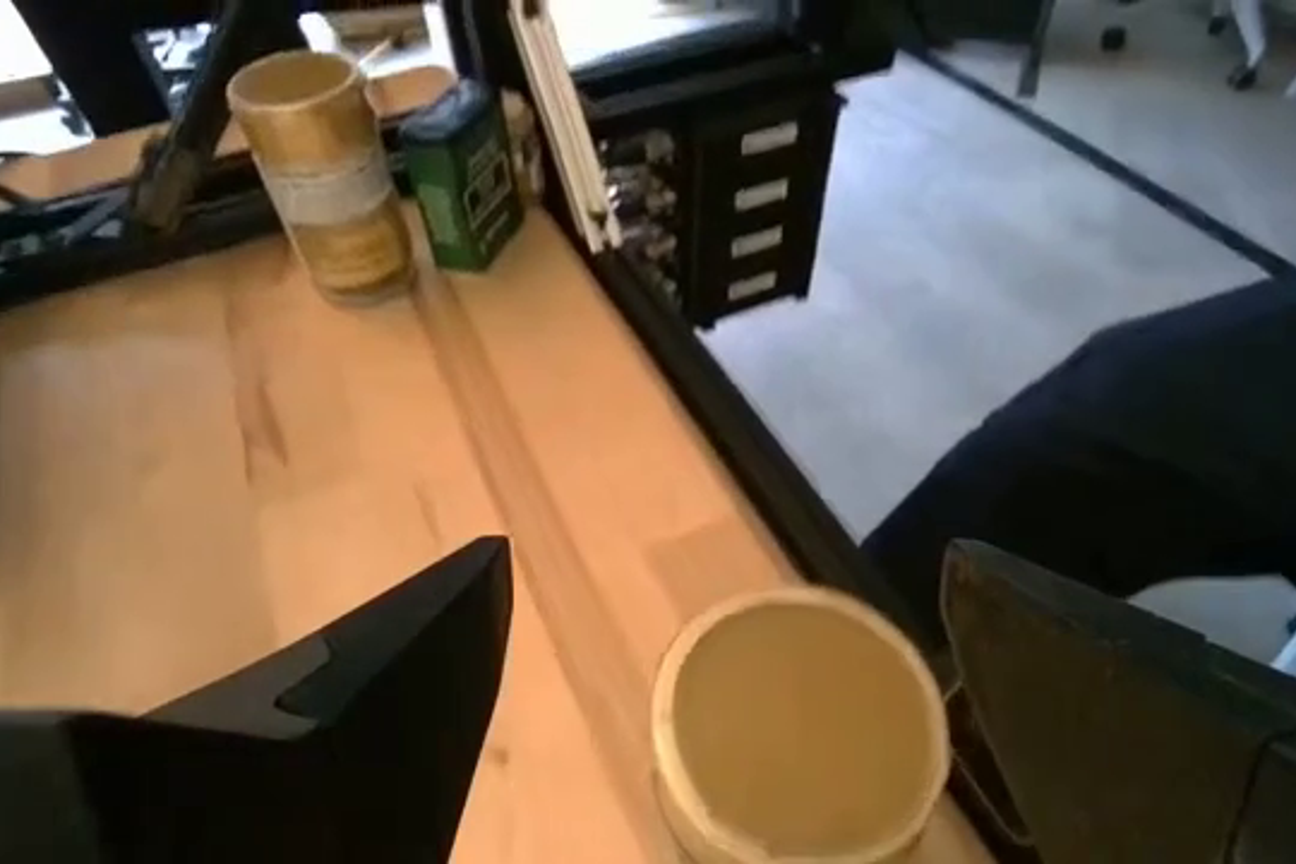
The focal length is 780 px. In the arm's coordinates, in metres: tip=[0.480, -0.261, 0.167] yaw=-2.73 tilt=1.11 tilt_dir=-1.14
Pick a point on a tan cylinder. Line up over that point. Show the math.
Tan cylinder: pixel (301, 109)
Going straight down, the gripper lands at: (700, 738)
Gap right in the picture ~ -0.161 m
Gap up in the picture ~ 0.276 m
Picture right, in the arm's axes = (cos(yaw), sin(yaw)) = (cos(-2.73), sin(-2.73)) = (-0.916, -0.400)
Picture up, in the arm's axes = (-sin(yaw), cos(yaw)) = (0.400, -0.916)
Move = gap right * picture right + gap up * picture up = -0.161 * (-0.916, -0.400) + 0.276 * (0.400, -0.916) = (0.258, -0.188) m
New position = tip + move = (0.480, -0.261) + (0.258, -0.188) = (0.738, -0.449) m
Distance to move = sqrt(0.258**2 + (-0.188)**2) = 0.319 m
Lined up to begin with (within 0.02 m)? 0.319 >= 0.02, so no
